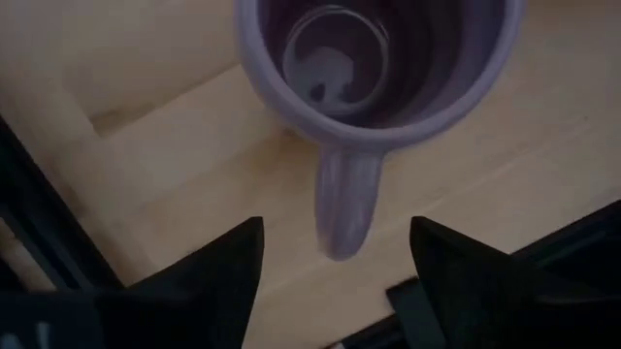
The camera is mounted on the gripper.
<question>Estimate depth: the surface at (x=242, y=117).</question>
<answer>0.191 metres</answer>
<question>Estimate depth: the surface at (x=147, y=87).</question>
<answer>0.182 metres</answer>
<question>Estimate depth: the surface at (x=279, y=210).</question>
<answer>0.207 metres</answer>
